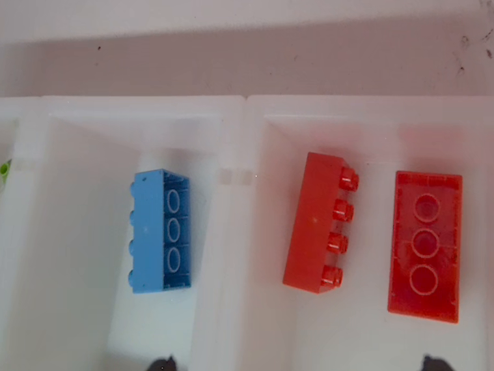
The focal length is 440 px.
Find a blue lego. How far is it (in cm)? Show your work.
Location: (158, 190)
Edges: (134, 231), (189, 231)
Span in the image = 189 − 134 = 55 px
Physical span ≈ 3.2 cm
Depth = focal length × physical span ÷ span in the image = 440 × 3.2 ÷ 55 = 25.6 cm
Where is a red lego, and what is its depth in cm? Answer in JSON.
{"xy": [319, 241], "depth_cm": 21.4}
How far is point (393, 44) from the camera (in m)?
0.268
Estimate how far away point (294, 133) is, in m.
0.203
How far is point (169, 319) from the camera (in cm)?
26.5
